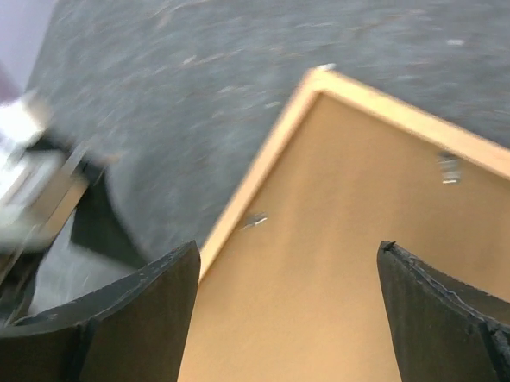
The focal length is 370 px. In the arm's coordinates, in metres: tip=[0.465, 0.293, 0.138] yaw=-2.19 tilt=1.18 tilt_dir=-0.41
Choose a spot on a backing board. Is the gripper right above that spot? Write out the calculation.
Backing board: pixel (342, 259)
Going straight down, the gripper lands at: (366, 271)
Gap right in the image ≈ -0.017 m
Gap up in the image ≈ 0.009 m
Image right, in the arm's axes = (cos(yaw), sin(yaw)) = (cos(-2.19), sin(-2.19)) = (-0.580, -0.814)
Image up, in the arm's axes = (-sin(yaw), cos(yaw)) = (0.814, -0.580)
Move = gap right · image right + gap up · image up = -0.017 · (-0.580, -0.814) + 0.009 · (0.814, -0.580) = (0.017, 0.009) m
Target = tip + move = (0.465, 0.293) + (0.017, 0.009) = (0.482, 0.302) m
Length of the move = √(0.017² + 0.009²) = 0.019 m
Lined up (within 0.02 m)? 0.019 < 0.02, so yes
